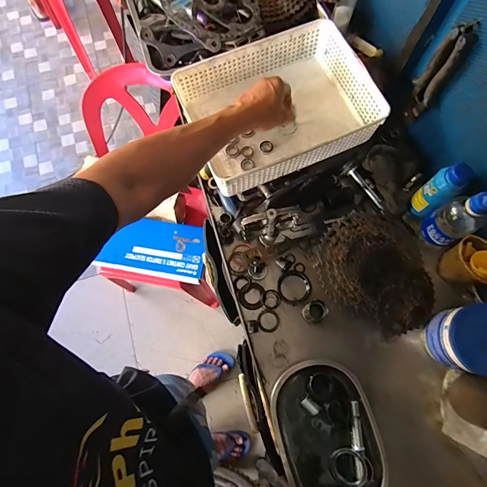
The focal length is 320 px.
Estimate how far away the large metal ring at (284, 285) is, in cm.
58.5
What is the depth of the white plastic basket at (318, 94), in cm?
61.6
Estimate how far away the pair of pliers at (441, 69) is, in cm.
52.9
